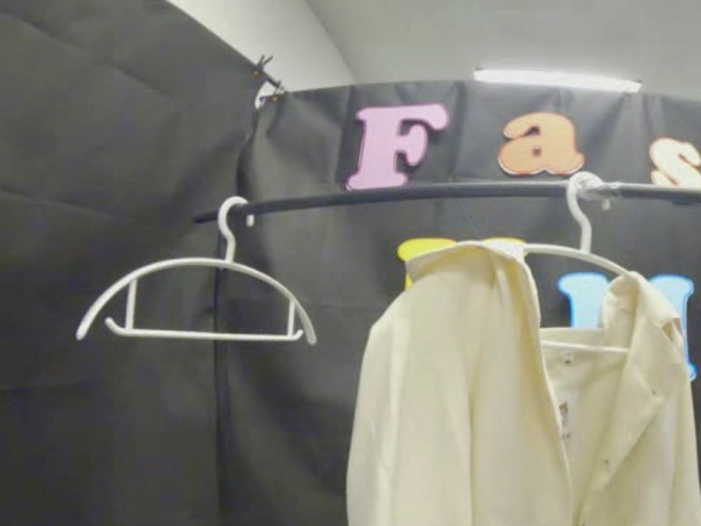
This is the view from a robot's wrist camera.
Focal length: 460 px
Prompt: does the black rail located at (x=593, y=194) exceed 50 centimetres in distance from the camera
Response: no

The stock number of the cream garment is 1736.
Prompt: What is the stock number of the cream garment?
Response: It is 1736.

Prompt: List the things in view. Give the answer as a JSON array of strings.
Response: ["empty white hanger", "cream garment on a white hanger", "hanging rail", "colourful letters", "black backdrop", "ceiling light"]

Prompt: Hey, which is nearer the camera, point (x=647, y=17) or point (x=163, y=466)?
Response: From the camera's viewpoint, the closer of point (x=647, y=17) and point (x=163, y=466) is point (x=163, y=466).

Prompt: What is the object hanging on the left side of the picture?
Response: It is an empty white clothes hanger.

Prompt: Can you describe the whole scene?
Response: Clothes hangers hang from a dark horizontal rail in front of a black fabric-like backdrop decorated with colourful letters. One hanger is bare, while another holds a cream garment with a collar. A bright strip light is visible near the ceiling.

